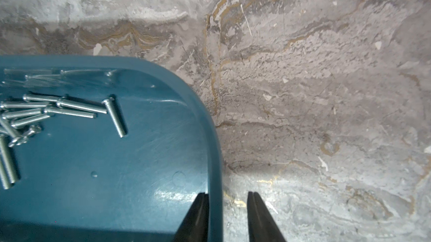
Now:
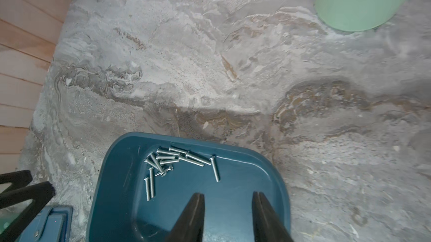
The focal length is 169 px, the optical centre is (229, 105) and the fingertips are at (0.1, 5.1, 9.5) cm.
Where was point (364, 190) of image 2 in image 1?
[336, 109]
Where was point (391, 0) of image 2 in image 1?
out of view
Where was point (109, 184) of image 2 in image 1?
out of view
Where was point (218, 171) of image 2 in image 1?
[121, 120]
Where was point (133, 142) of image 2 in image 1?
out of view
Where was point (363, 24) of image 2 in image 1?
out of view
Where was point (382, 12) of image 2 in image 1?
out of view
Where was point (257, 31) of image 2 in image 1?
out of view
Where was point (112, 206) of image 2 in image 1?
out of view
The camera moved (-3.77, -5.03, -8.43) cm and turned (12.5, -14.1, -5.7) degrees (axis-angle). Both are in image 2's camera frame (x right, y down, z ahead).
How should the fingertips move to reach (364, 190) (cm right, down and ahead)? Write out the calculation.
In image 1: (336, 109)
Lens distortion: small
Corrected for the turn = (336, 109) rotated by (-12.5, 14.1, 5.7) degrees = (410, 169)
Disparity in x = 410 - 364 = 46 px
Pixels from centre = 410 - 229 = 181 px
Depth = (focal length * move right - pixels from centre * move ahead) / disparity = (169 * (-3.77) - 181 * (-8.43)) / 46 = (-637.13 - (-1525.83)) / 46 = 888.7 / 46 = 19.3 cm
Right of the camera ≈ 15.5 cm
Down from the camera ≈ 9.1 cm
Offset = (right, down, depth) - fingertips = (15.5, 9.1, 19.3) - (0.1, 5.1, 9.5) = (15.4, 4.0, 9.8) cm
Would closing now pinch that exact spot? no
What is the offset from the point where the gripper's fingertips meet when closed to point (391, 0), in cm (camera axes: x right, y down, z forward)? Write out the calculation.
In image 1: out of view, so can't triangulate
Depth ≈ 17.8 cm
Right of the camera ≈ 17.2 cm
Down from the camera ≈ -10.4 cm
Offset = (right, down, depth) - fingertips = (17.2, -10.4, 17.8) - (0.1, 5.1, 9.5) = (17.1, -15.5, 8.3) cm
Would closing now pinch that exact spot? no
